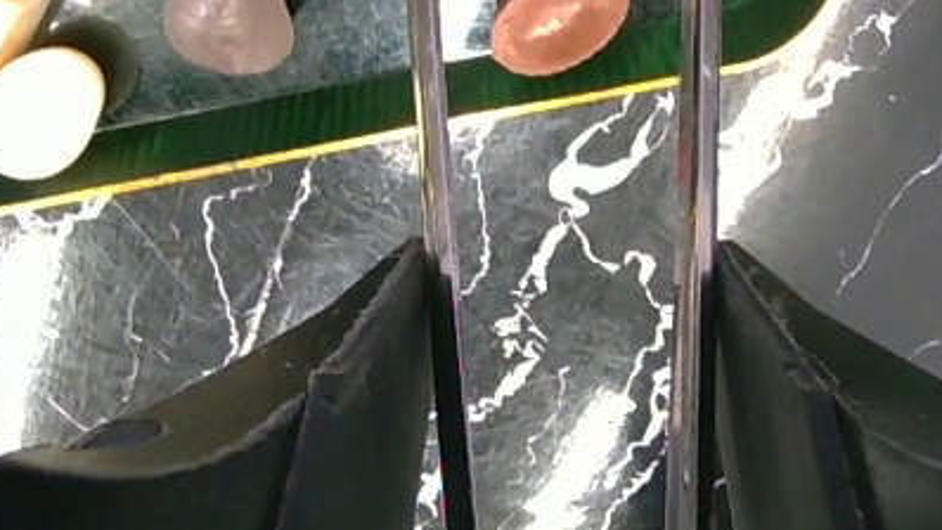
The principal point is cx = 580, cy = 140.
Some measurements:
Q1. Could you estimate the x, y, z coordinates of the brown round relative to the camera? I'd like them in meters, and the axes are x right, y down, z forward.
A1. [-0.004, -0.032, 0.233]

